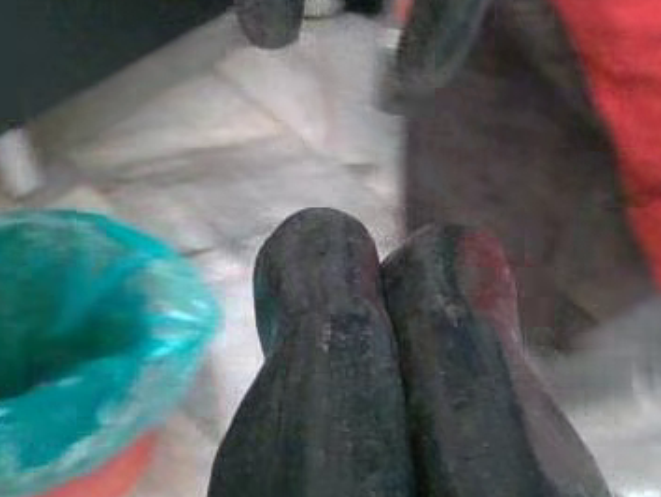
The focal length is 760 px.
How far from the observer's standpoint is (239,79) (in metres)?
1.154

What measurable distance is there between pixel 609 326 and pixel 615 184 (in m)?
0.216

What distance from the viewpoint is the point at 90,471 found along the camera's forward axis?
0.593 metres

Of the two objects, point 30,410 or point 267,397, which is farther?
point 30,410

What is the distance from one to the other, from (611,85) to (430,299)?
459 mm

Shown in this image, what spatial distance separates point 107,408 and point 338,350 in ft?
1.871

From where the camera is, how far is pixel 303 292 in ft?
0.251

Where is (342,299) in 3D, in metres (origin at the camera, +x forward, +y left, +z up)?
(0.075, -0.001, -0.005)

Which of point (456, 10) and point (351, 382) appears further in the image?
point (456, 10)

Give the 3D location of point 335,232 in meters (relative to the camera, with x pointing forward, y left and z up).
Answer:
(0.092, 0.000, 0.002)

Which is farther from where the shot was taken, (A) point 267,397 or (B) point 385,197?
(B) point 385,197

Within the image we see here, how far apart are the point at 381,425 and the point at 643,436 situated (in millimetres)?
338

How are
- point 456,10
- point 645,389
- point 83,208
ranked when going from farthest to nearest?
point 83,208 → point 645,389 → point 456,10

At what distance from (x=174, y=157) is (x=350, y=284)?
1.006m

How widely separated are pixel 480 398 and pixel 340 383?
12 millimetres

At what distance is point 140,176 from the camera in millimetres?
1028

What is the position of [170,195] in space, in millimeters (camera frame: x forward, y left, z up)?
(1014, 219, 72)

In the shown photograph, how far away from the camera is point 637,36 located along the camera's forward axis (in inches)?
18.37

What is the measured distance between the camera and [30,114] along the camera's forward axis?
0.800 m

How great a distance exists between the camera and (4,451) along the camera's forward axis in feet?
1.856

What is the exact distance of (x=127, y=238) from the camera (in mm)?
670

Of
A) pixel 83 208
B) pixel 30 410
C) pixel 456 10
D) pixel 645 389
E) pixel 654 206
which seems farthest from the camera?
pixel 83 208

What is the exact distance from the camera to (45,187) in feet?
3.290
